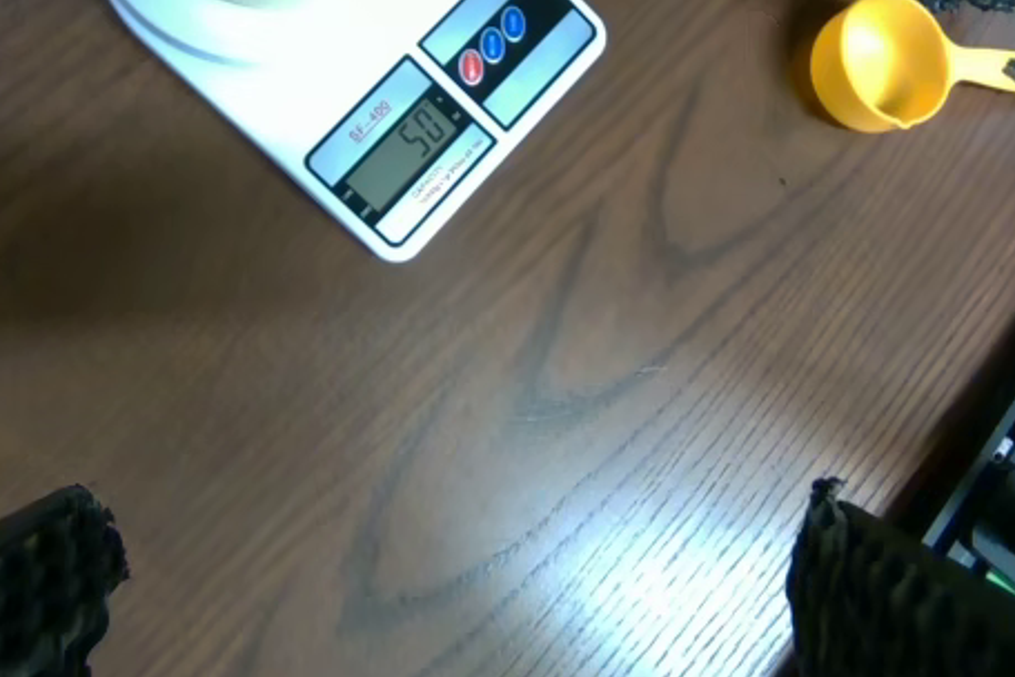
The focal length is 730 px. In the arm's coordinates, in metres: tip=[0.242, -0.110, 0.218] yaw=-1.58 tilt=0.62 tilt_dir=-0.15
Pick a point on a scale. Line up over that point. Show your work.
Scale: at (383, 81)
Going straight down, the gripper lands at: (407, 445)
Offset right in the picture ≈ -0.014 m
Offset up in the picture ≈ 0.156 m
Picture right, in the arm's axes = (cos(yaw), sin(yaw)) = (cos(-1.58), sin(-1.58)) = (-0.009, -1.000)
Picture up, in the arm's axes = (-sin(yaw), cos(yaw)) = (1.000, -0.009)
Move = offset right × picture right + offset up × picture up = -0.014 × (-0.009, -1.000) + 0.156 × (1.000, -0.009) = (0.156, 0.013) m
Target = tip + move = (0.242, -0.110) + (0.156, 0.013) = (0.398, -0.097) m
Length of the move = √(0.156² + 0.013²) = 0.157 m
Lined up before the move (within 0.02 m)? 0.157 ≥ 0.02, so no
